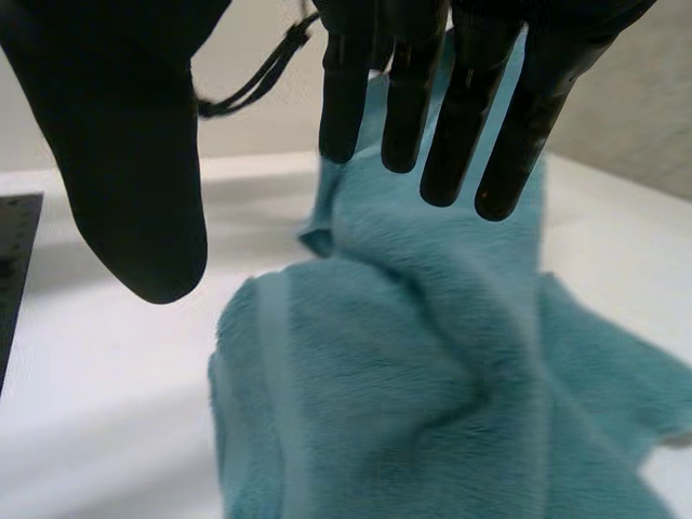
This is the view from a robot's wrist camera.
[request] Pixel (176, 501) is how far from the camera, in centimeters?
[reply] About 23.5 cm
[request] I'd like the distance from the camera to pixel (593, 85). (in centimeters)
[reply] About 80.4 cm
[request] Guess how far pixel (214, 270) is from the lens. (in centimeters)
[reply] About 43.1 cm
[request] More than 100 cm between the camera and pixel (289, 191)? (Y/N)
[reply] N
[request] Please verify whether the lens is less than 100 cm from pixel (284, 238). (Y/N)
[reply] Y
